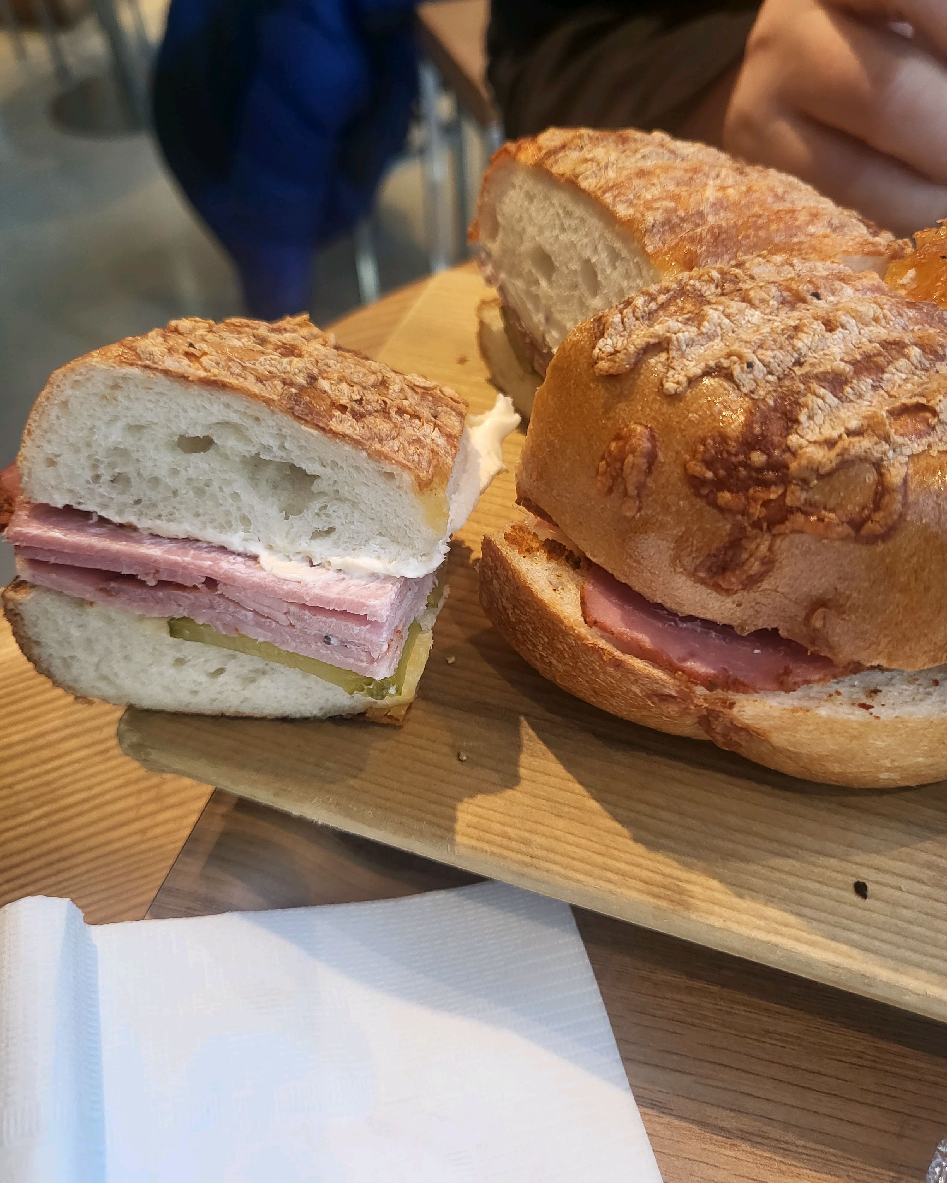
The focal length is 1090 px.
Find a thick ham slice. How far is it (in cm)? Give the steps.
Position in the image: (219, 587)
Edge pixels: (6, 537), (404, 633)
Apparent span = sqrt((404 - 6)^2 + (633 - 537)^2) = 409 px
Physical span ≈ 8.6 cm
Depth = focal length * physical span / apparent span = 1090 * 8.6 / 409 = 22.9 cm
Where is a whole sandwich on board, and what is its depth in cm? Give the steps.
Position in the image: (630, 231)
Edge pixels: (484, 259), (907, 241)
Apparent span = sqrt((907 - 484)^2 + (259 - 241)^2) = 423 px
Physical span ≈ 11.2 cm
Depth = focal length * physical span / apparent span = 1090 * 11.2 / 423 = 28.9 cm
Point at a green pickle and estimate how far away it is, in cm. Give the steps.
Position in the image: (301, 662)
Edge pixels: (168, 631), (402, 678)
Apparent span = sqrt((402 - 168)^2 + (678 - 631)^2) = 239 px
Physical span ≈ 5.2 cm
Depth = focal length * physical span / apparent span = 1090 * 5.2 / 239 = 23.7 cm
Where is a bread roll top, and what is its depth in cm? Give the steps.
Position in the image: (256, 447)
Edge pixels: (32, 412), (476, 479)
Apparent span = sqrt((476 - 32)^2 + (479 - 412)^2) = 449 px
Physical span ≈ 9.1 cm
Depth = focal length * physical span / apparent span = 1090 * 9.1 / 449 = 22.1 cm
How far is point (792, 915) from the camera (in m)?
0.219
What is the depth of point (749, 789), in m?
0.238
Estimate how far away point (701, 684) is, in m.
0.224
